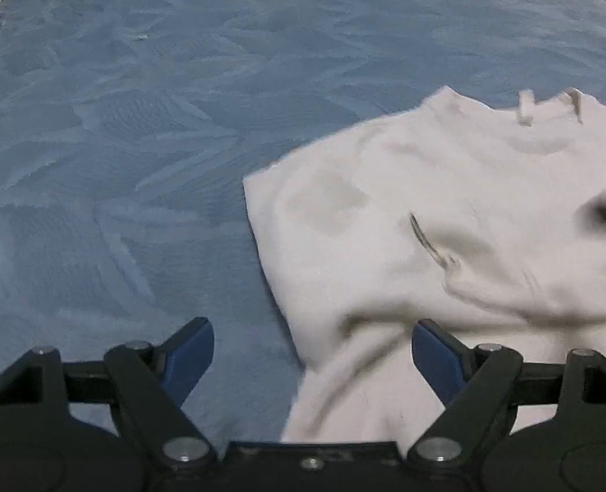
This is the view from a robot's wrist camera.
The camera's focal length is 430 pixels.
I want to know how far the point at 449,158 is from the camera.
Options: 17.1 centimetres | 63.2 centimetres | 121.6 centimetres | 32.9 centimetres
32.9 centimetres
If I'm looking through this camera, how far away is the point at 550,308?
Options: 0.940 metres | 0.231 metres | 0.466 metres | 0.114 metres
0.231 metres
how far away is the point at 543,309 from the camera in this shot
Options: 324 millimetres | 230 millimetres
230 millimetres
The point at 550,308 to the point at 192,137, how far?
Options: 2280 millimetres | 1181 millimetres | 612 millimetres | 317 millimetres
317 millimetres
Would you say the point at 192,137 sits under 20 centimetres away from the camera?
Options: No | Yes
No
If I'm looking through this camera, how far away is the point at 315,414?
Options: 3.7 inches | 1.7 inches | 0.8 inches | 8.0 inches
8.0 inches
